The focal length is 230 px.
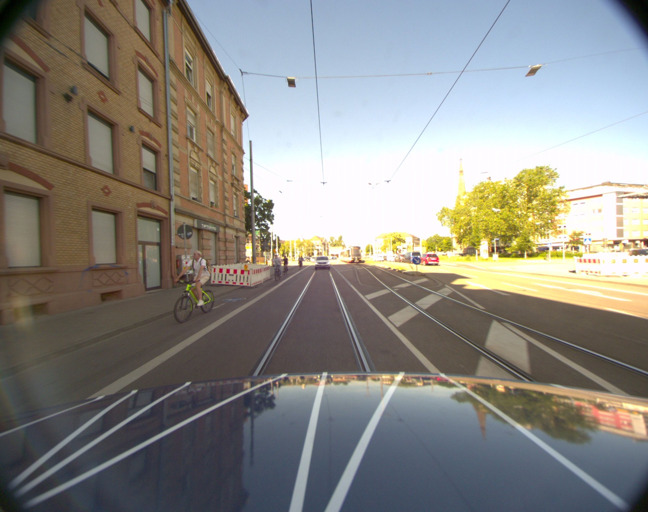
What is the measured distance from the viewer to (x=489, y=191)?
54418 mm

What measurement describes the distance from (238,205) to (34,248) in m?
14.8

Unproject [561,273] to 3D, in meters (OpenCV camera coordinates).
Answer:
(16.25, 1.05, 15.68)

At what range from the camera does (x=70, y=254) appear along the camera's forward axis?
6886 millimetres

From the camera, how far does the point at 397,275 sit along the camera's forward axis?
55.4ft

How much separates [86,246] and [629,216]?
317 ft

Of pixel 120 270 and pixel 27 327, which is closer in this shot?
pixel 27 327

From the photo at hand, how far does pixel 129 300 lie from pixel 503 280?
1861 cm

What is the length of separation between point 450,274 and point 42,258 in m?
20.7

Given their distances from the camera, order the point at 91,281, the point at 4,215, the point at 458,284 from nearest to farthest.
1. the point at 4,215
2. the point at 91,281
3. the point at 458,284

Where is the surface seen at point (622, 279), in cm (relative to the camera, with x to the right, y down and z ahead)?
(1590, 110, 1216)

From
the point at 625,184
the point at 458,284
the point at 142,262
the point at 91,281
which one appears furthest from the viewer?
the point at 625,184

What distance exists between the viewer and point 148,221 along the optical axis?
10.3 meters

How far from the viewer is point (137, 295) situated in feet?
30.2

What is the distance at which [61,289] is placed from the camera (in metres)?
6.63

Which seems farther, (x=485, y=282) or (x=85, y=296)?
(x=485, y=282)

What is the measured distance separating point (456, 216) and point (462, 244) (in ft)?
55.9

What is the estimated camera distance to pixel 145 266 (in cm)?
1012

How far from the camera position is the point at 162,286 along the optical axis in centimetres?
1095

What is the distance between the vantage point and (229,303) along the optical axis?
8.98 metres

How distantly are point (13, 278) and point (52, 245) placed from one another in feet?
4.01

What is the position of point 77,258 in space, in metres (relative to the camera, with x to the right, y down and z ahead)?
(-7.71, -0.01, 7.08)

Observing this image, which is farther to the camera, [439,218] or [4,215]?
[439,218]
